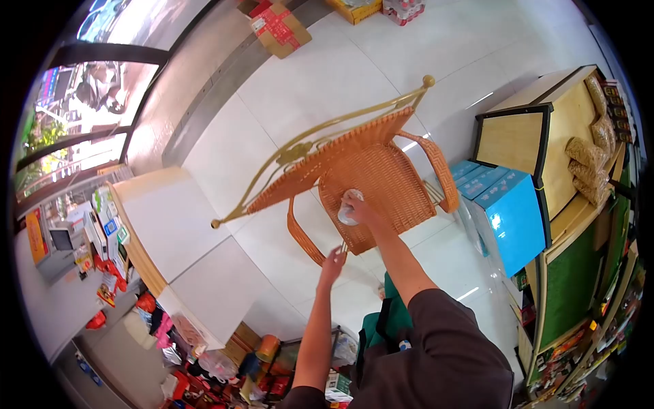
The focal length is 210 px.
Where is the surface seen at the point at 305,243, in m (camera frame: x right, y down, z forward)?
(-0.095, 0.097, 0.704)

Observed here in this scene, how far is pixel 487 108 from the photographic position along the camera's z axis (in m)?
0.90

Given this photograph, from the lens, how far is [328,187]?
0.84 metres

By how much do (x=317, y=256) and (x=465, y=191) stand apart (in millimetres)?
669

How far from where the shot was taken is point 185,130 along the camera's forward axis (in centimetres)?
141.4

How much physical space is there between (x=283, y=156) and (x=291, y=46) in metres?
1.18

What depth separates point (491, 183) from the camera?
0.64 meters

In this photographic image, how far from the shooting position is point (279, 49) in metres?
0.96

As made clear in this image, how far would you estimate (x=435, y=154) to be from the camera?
0.53 meters

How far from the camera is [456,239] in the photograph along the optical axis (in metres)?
1.32

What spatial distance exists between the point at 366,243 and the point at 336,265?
33.7cm

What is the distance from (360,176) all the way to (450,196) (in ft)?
1.16

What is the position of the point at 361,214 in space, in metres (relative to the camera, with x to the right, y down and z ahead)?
(0.087, 0.000, 0.644)

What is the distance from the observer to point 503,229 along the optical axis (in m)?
0.55

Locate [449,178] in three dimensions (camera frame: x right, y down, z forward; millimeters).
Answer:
(344, -106, 550)

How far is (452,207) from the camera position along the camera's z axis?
0.61 metres
